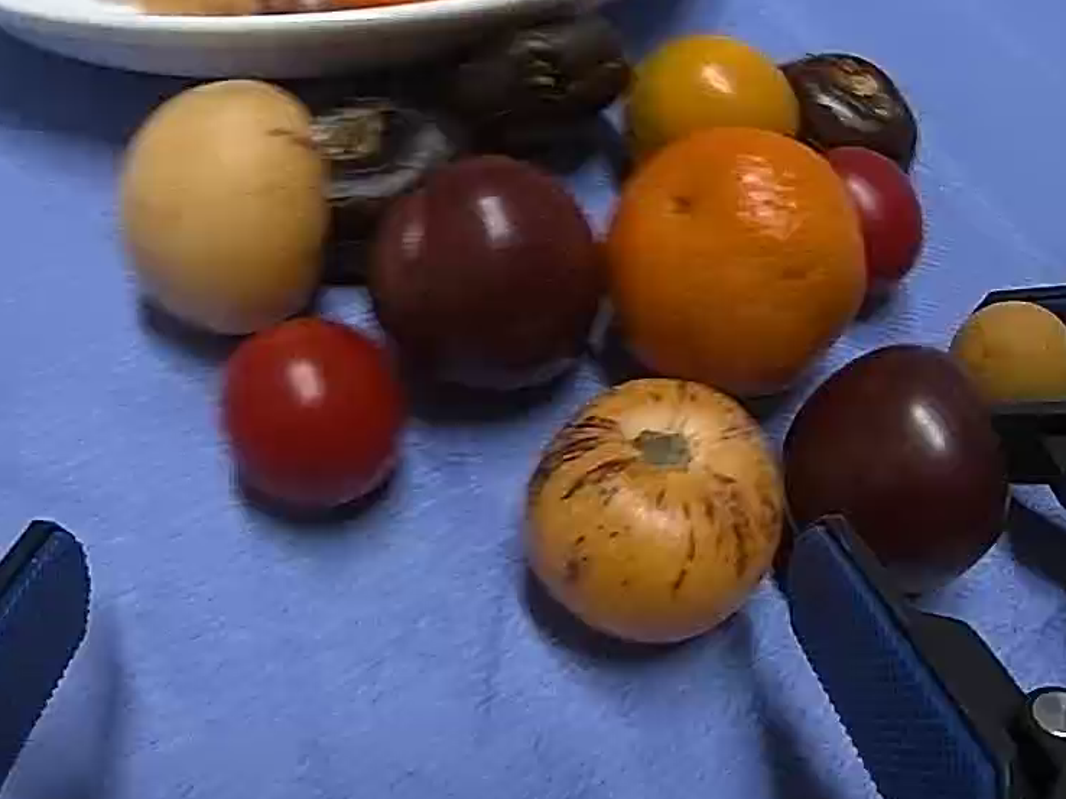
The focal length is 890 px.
Q1. To separate the orange located at (x=737, y=269) from the red fruit located at (x=311, y=400) by inserting the gripper between them, on which side of the red fruit located at (x=311, y=400) does it enter in the image, left or right?
A1. right

Q2. If the orange located at (x=737, y=269) slides left in the image, does the sideways gap between it and the red fruit located at (x=311, y=400) get smaller?
A2. yes

